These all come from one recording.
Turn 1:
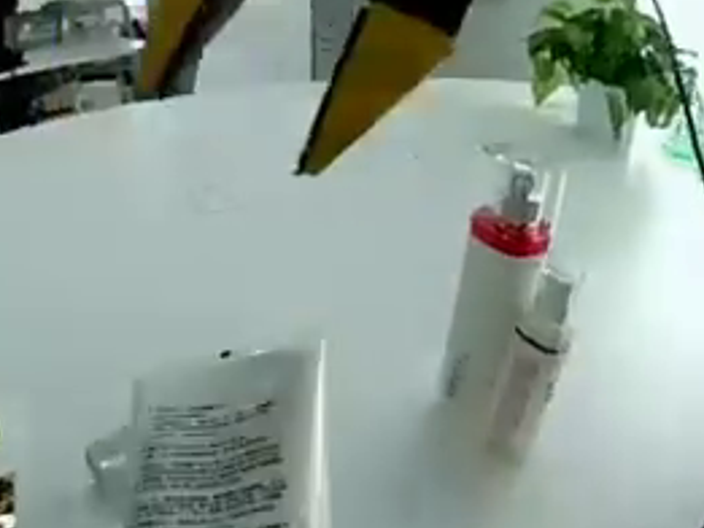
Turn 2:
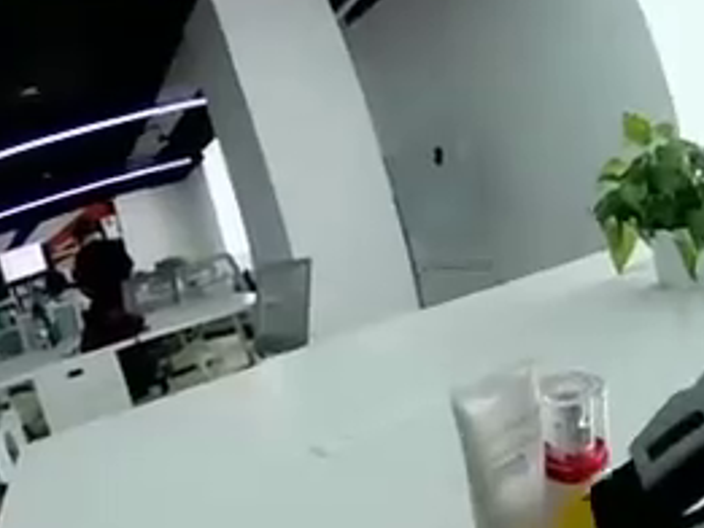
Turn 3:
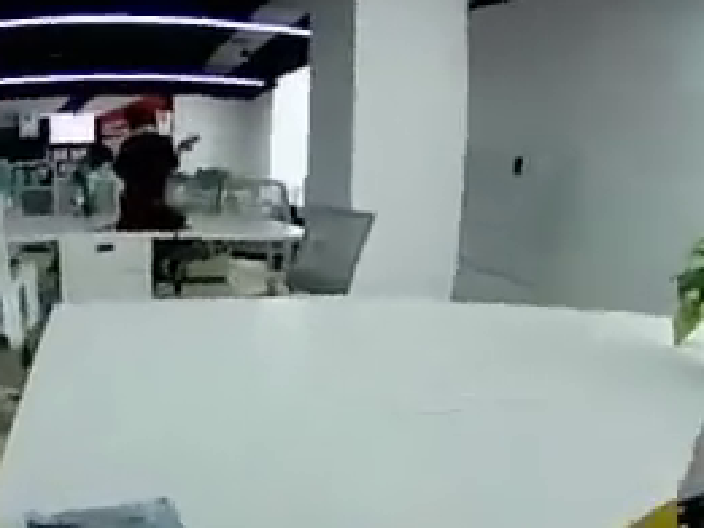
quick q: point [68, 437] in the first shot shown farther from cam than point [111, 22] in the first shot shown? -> No
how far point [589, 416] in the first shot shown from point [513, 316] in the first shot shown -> The 3D distance between point [589, 416] in the first shot shown and point [513, 316] in the first shot shown comes to 13.0 cm.
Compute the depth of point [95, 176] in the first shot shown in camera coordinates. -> The z-distance from the camera to point [95, 176] in the first shot shown is 70.8 cm.
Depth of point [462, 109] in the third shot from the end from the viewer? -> The range from the camera to point [462, 109] in the third shot from the end is 123.3 cm.
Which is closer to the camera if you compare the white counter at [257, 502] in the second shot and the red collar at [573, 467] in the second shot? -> Looking at the white counter at [257, 502] in the second shot and the red collar at [573, 467] in the second shot, the camera sits closer to the red collar.
